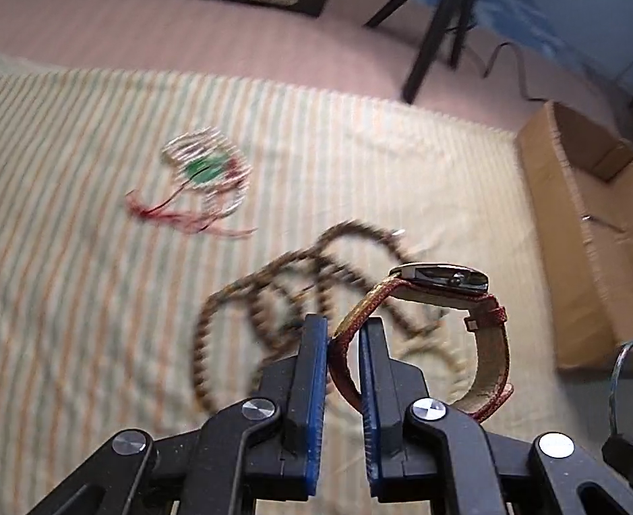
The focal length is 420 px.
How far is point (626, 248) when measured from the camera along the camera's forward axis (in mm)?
369

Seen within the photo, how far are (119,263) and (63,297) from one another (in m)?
0.04

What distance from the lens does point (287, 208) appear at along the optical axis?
273 mm

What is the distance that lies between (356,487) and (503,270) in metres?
0.20

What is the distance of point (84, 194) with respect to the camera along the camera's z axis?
0.23 m

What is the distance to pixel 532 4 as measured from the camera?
2.604 ft

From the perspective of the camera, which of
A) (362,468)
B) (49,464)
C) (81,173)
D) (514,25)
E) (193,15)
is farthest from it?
(514,25)

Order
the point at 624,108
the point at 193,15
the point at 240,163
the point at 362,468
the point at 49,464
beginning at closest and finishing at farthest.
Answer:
the point at 49,464 → the point at 362,468 → the point at 240,163 → the point at 193,15 → the point at 624,108

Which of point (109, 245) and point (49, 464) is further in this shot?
point (109, 245)

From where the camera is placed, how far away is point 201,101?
0.29 meters

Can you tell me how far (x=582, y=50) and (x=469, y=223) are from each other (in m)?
1.97

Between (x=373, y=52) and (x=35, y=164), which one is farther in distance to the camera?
(x=373, y=52)

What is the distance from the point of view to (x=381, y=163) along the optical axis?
0.32m

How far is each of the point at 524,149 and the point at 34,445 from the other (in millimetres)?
456

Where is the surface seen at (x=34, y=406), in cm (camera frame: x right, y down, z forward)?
(-14.9, 8.1, 17.2)

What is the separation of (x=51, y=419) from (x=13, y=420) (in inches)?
0.94

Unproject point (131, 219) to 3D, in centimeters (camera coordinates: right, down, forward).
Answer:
(-11.3, -2.1, 23.5)

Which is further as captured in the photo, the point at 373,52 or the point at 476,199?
the point at 373,52

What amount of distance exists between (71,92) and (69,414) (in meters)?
0.23

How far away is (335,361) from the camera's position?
0.12 metres

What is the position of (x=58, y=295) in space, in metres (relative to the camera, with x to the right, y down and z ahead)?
(-0.145, 0.024, 0.201)

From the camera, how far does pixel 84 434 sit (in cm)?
17.6

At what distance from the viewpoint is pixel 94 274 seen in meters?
0.21
